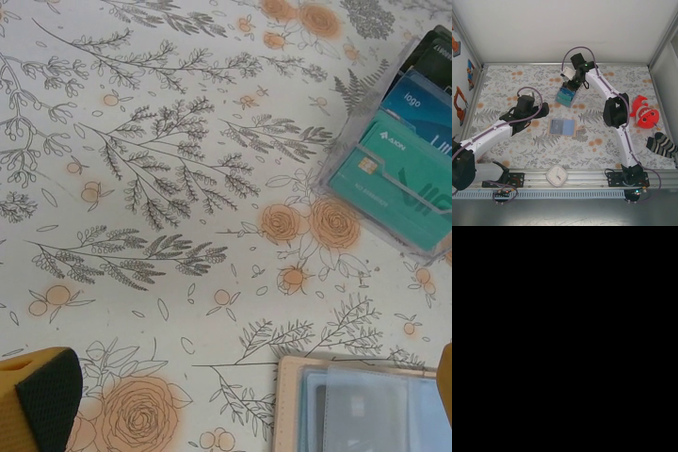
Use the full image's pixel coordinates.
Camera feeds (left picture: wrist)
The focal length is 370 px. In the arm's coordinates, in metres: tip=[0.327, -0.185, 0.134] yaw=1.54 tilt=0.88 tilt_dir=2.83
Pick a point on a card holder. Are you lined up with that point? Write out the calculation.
Card holder: at (287, 414)
Going straight down, the gripper lands at: (188, 372)
Offset right in the picture ≈ 0.059 m
Offset up in the picture ≈ -0.023 m
Picture right, in the arm's axes = (cos(yaw), sin(yaw)) = (cos(1.54), sin(1.54)) = (0.031, 1.000)
Picture up, in the arm's axes = (-sin(yaw), cos(yaw)) = (-1.000, 0.031)
Move = offset right · picture right + offset up · picture up = 0.059 · (0.031, 1.000) + (-0.023) · (-1.000, 0.031) = (0.025, 0.058) m
Target = tip + move = (0.327, -0.185) + (0.025, 0.058) = (0.352, -0.127) m
Distance to move = √(0.025² + 0.058²) = 0.063 m
Lined up (within 0.02 m)? 0.063 ≥ 0.02, so no
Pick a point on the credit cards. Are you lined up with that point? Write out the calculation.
Credit cards: at (367, 414)
Going straight down, the gripper lands at: (188, 372)
Offset right in the picture ≈ 0.109 m
Offset up in the picture ≈ -0.025 m
Picture right, in the arm's axes = (cos(yaw), sin(yaw)) = (cos(1.54), sin(1.54)) = (0.031, 1.000)
Picture up, in the arm's axes = (-sin(yaw), cos(yaw)) = (-1.000, 0.031)
Move = offset right · picture right + offset up · picture up = 0.109 · (0.031, 1.000) + (-0.025) · (-1.000, 0.031) = (0.028, 0.108) m
Target = tip + move = (0.327, -0.185) + (0.028, 0.108) = (0.355, -0.077) m
Distance to move = √(0.028² + 0.108²) = 0.112 m
Lined up (within 0.02 m)? 0.112 ≥ 0.02, so no
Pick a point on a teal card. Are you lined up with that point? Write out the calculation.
Teal card: at (405, 193)
Going straight down, the gripper lands at: (188, 372)
Offset right in the picture ≈ 0.136 m
Offset up in the picture ≈ 0.112 m
Picture right, in the arm's axes = (cos(yaw), sin(yaw)) = (cos(1.54), sin(1.54)) = (0.031, 1.000)
Picture up, in the arm's axes = (-sin(yaw), cos(yaw)) = (-1.000, 0.031)
Move = offset right · picture right + offset up · picture up = 0.136 · (0.031, 1.000) + 0.112 · (-1.000, 0.031) = (-0.108, 0.139) m
Target = tip + move = (0.327, -0.185) + (-0.108, 0.139) = (0.219, -0.046) m
Distance to move = √((-0.108)² + 0.139²) = 0.176 m
Lined up (within 0.02 m)? 0.176 ≥ 0.02, so no
